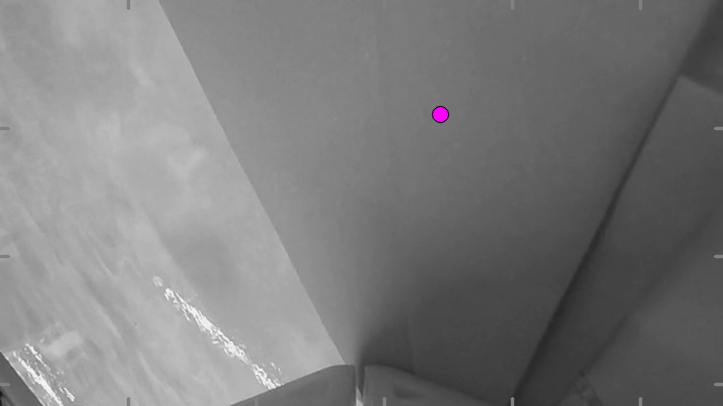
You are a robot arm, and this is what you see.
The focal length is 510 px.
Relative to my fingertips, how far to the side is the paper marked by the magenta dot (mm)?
right: 9 mm
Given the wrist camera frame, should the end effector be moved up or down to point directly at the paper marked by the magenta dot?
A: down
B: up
B
